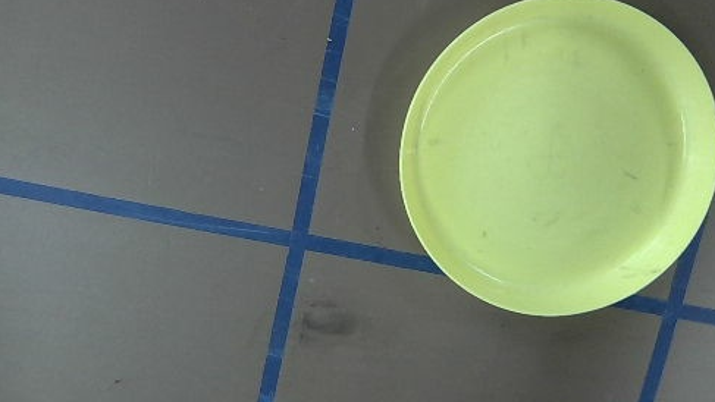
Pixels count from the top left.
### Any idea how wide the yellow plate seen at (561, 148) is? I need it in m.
0.184 meters.

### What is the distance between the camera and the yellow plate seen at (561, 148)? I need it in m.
0.401 meters.

